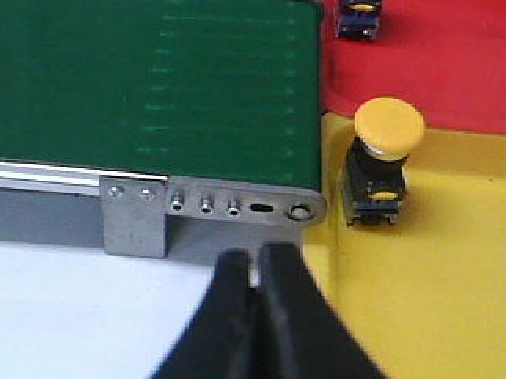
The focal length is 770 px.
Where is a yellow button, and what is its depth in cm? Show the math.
Position in the image: (388, 123)
Opposite edges: (369, 100), (410, 149)
Apparent span = √((410 - 369)² + (149 - 100)²) = 64 px
Real span ≈ 3.5 cm
Depth = focal length × real span / apparent span = 770 × 3.5 / 64 = 42.1 cm
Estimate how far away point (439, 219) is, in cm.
46.0
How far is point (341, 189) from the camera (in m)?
0.463
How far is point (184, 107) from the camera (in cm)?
41.5
